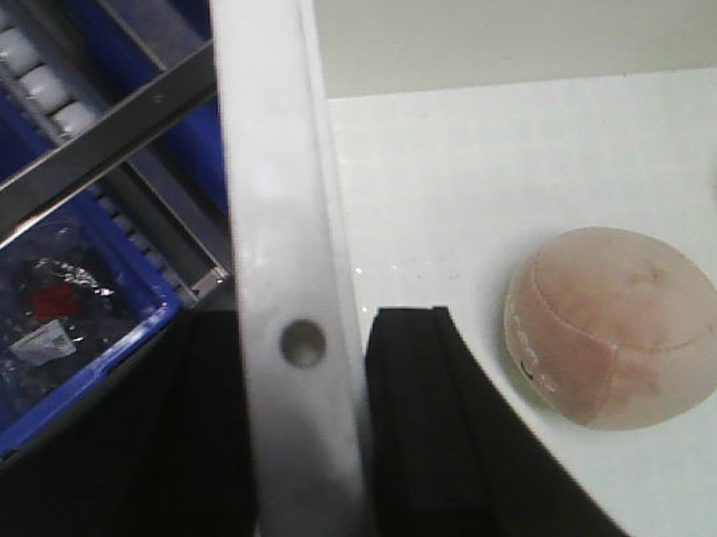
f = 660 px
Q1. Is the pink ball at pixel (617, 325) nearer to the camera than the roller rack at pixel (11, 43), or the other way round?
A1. the pink ball

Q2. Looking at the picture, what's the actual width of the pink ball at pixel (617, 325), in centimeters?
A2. about 8.0 centimeters

